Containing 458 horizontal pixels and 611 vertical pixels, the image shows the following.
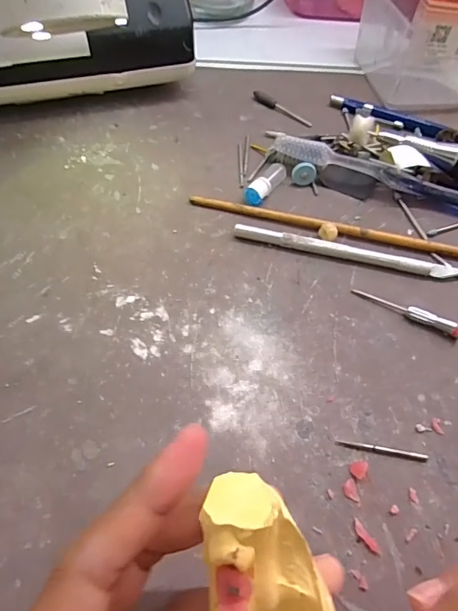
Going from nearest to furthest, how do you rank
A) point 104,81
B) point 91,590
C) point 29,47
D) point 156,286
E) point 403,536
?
point 91,590 < point 403,536 < point 156,286 < point 29,47 < point 104,81

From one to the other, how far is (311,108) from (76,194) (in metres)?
0.193

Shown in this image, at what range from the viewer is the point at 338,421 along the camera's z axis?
20.7 centimetres

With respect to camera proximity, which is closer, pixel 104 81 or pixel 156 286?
pixel 156 286

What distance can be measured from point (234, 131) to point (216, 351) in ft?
0.586

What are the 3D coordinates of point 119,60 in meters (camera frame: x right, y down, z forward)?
(-0.073, -0.164, 0.298)

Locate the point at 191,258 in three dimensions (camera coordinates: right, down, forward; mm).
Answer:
(-21, -27, 253)

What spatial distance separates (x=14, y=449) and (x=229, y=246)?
0.150 metres

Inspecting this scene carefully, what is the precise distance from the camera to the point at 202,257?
254mm

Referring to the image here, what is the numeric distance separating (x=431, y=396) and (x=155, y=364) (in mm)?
136

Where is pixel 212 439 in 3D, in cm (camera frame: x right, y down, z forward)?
(-0.7, 6.0, 19.8)

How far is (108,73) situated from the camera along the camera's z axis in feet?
0.991

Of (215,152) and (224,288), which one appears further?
(215,152)

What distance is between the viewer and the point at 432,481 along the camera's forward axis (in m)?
0.195

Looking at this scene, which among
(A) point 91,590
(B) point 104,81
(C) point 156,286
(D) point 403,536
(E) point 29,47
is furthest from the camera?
(B) point 104,81

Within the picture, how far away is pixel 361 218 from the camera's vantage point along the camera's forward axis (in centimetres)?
28.0

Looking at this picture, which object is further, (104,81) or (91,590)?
(104,81)

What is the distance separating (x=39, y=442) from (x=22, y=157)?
0.191m

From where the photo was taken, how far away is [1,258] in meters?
0.243

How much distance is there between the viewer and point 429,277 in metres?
0.257

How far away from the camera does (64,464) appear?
0.187 metres

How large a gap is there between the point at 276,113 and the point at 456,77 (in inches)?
6.17

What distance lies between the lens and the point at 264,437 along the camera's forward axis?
0.201 metres
